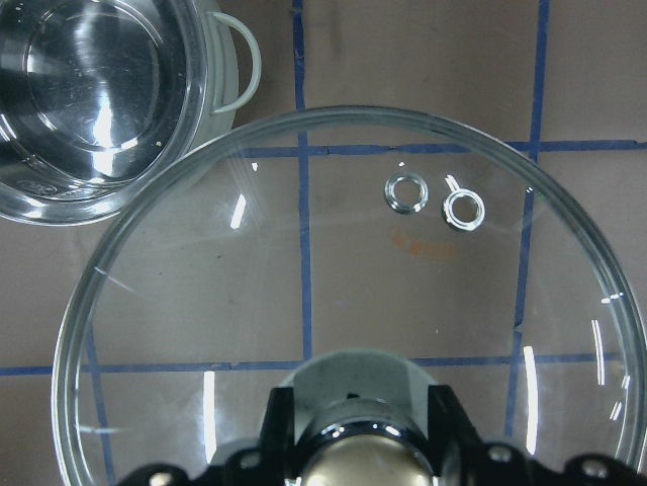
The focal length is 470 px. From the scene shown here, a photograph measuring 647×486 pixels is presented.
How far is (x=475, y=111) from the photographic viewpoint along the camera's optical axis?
47.0 cm

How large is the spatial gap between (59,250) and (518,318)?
0.502 metres

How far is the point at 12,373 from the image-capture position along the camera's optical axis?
534 millimetres

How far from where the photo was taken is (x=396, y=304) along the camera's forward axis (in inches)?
20.29

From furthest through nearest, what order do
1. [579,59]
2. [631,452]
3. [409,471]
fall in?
[579,59], [631,452], [409,471]

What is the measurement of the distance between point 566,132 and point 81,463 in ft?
1.604

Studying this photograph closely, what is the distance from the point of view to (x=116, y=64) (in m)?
0.423

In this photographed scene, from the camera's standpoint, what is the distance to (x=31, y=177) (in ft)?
1.309

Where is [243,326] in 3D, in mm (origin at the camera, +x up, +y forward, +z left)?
(-90, 485, 90)

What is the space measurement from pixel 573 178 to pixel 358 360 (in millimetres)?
422

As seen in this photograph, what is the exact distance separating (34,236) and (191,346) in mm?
212

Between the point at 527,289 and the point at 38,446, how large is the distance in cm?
59.4

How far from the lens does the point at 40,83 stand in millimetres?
425

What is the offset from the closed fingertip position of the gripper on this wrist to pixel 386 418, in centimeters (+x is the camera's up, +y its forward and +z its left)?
(0.7, -2.2, -0.6)

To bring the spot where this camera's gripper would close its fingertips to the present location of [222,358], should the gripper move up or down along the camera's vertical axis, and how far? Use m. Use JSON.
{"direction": "down", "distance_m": 0.061}

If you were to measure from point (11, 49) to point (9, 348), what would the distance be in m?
0.325

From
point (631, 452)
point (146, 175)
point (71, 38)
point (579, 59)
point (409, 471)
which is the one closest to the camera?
point (409, 471)

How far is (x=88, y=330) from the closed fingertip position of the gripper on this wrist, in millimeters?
116

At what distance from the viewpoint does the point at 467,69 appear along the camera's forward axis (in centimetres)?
46.1

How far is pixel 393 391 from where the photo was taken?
0.510 ft

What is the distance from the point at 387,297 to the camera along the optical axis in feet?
1.684

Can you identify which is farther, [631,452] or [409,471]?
[631,452]

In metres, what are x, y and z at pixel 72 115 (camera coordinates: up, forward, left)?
(0.115, 0.432, 0.239)

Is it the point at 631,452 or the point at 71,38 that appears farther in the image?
the point at 71,38

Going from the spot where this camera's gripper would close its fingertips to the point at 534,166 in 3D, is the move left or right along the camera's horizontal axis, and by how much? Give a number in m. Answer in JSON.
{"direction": "right", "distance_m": 0.074}

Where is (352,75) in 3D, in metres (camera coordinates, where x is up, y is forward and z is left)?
(0.163, 0.462, -0.022)

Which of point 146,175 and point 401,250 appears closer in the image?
point 146,175
